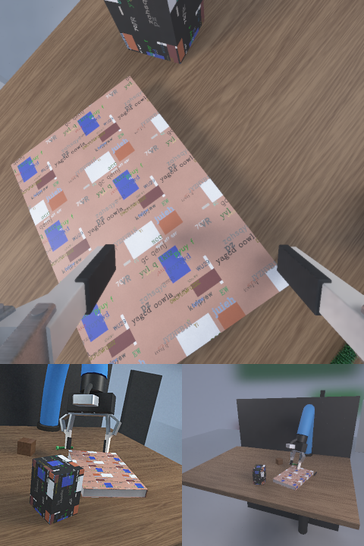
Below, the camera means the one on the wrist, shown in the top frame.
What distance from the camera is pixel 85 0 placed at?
0.233 metres

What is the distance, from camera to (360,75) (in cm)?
15.3

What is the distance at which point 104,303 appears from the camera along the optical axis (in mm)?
131

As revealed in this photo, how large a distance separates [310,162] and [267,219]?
0.057 m

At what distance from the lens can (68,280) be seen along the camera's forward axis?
0.077m

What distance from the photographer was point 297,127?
0.503 ft

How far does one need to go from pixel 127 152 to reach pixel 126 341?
138 mm

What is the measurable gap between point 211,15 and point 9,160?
0.273 m

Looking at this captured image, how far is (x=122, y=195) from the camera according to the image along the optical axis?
145 mm

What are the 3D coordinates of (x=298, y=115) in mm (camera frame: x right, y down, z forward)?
(100, -57, 155)

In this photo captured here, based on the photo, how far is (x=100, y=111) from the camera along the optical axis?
0.167 meters

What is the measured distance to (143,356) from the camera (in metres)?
0.119

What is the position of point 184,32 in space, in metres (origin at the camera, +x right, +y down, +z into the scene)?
(0.003, -0.140, 0.169)

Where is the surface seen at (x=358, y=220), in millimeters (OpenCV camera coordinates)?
(129, 28, 132)

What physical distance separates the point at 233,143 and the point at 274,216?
70 mm

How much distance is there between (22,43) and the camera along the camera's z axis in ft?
4.795
